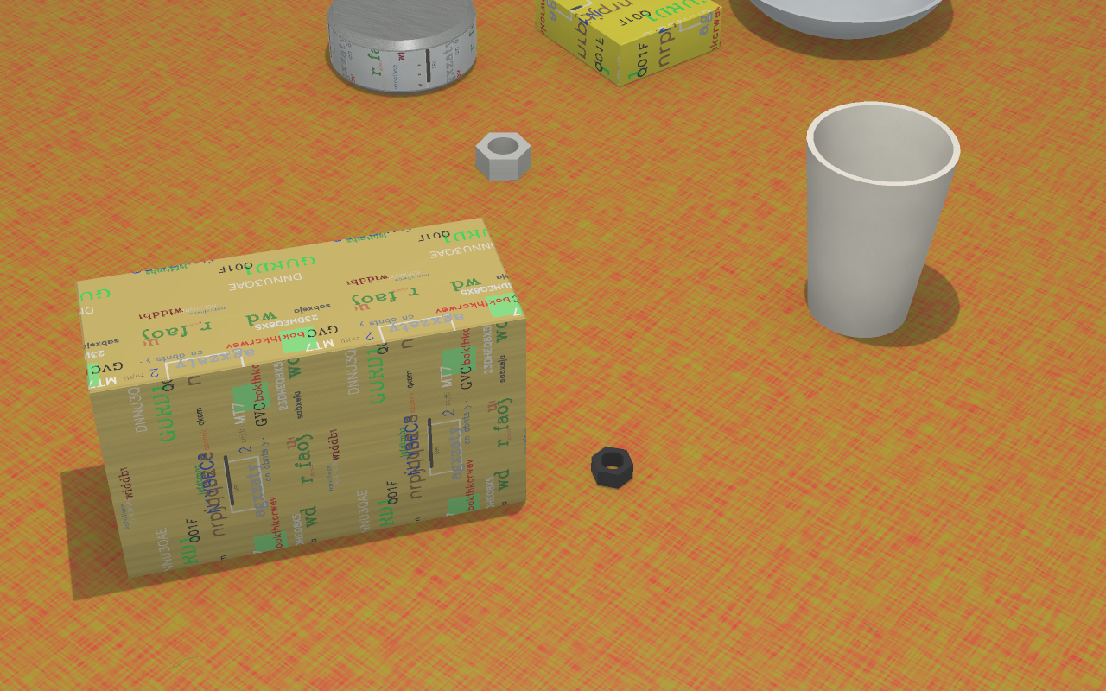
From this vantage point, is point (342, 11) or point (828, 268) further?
point (342, 11)

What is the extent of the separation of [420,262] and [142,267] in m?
0.22

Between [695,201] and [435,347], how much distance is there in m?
0.28

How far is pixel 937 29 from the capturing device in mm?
1050

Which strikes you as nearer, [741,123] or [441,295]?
[441,295]

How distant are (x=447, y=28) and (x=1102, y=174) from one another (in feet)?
1.20

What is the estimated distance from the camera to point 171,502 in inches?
26.90

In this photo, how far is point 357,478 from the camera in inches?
27.68

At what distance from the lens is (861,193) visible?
76.4 centimetres

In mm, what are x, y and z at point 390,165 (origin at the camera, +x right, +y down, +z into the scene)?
(-87, -97, 933)

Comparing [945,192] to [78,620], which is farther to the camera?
[945,192]

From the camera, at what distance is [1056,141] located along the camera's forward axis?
0.96 metres

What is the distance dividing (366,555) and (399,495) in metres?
0.03

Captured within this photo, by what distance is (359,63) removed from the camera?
976 millimetres

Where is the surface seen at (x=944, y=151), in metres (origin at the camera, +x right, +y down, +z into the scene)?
(0.178, -0.088, 0.792)

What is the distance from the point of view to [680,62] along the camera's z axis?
3.331 feet

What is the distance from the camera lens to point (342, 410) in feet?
2.23
